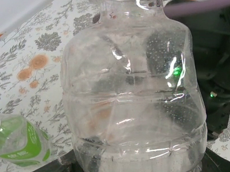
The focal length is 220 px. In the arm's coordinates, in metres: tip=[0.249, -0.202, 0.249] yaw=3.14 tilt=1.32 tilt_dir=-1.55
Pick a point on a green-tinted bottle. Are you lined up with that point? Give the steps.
Green-tinted bottle: at (10, 140)
Spot straight below the gripper: (144, 143)
Offset right in the picture ≈ -0.190 m
Offset up in the picture ≈ 0.050 m
Picture right, in the arm's axes = (cos(yaw), sin(yaw)) = (cos(3.14), sin(3.14)) = (-1.000, 0.002)
Picture up, in the arm's axes = (-sin(yaw), cos(yaw)) = (-0.002, -1.000)
Move = offset right · picture right + offset up · picture up = -0.190 · (-1.000, 0.002) + 0.050 · (-0.002, -1.000) = (0.190, -0.050) m
New position = tip + move = (0.249, -0.202) + (0.190, -0.050) = (0.439, -0.252) m
Length of the move = √(0.190² + (-0.050)²) = 0.196 m
Lined up (within 0.02 m)? 0.196 ≥ 0.02, so no
